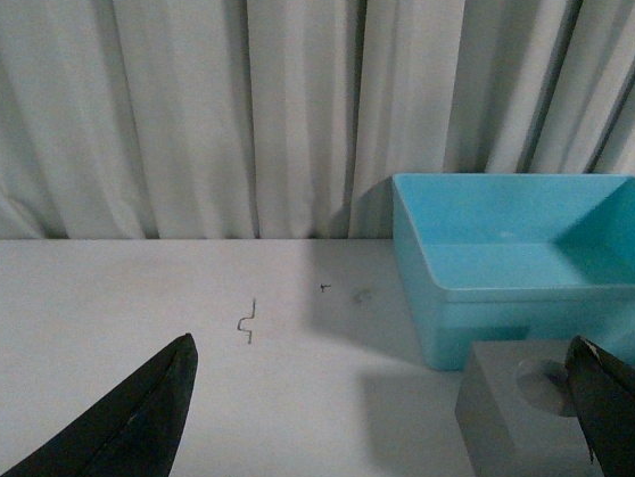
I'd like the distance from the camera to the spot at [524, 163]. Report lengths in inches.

22.6

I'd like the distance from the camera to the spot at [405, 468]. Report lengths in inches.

13.2

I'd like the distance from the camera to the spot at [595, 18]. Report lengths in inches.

18.4

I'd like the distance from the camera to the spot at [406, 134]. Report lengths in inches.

20.8

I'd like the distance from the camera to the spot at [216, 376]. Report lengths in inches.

16.4

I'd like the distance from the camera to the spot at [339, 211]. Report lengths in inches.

23.6

